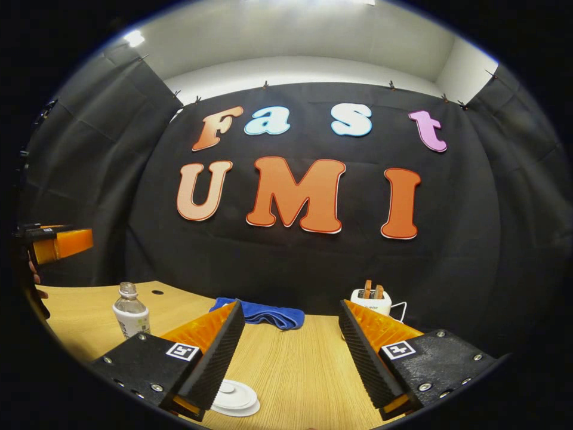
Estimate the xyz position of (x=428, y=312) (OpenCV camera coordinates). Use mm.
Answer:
(580, 448, 522)

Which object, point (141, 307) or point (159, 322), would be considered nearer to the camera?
point (141, 307)

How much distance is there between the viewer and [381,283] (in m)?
0.619

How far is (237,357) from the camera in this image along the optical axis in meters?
0.327

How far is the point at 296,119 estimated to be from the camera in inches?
32.52

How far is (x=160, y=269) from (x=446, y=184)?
56.41 inches

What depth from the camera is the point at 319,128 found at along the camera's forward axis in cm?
78.9

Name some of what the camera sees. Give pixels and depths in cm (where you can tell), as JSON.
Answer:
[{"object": "bottle", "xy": [131, 312]}, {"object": "folded blue cloth", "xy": [257, 313], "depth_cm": 57.8}, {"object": "white toaster", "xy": [375, 305], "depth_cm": 42.0}, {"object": "white round teacup lid", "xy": [234, 397]}]

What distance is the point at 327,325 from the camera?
579 millimetres

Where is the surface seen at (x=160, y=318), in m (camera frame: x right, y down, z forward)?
(-0.410, 0.372, 0.432)

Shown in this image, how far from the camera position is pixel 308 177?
29.54 inches

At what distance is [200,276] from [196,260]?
0.085 metres

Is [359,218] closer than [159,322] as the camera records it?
No

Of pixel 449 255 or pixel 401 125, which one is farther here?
pixel 401 125

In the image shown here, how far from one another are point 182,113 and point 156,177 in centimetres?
56.2

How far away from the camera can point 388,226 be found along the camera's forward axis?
2.093ft

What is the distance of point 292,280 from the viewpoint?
696 millimetres

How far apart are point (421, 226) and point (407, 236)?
75 millimetres
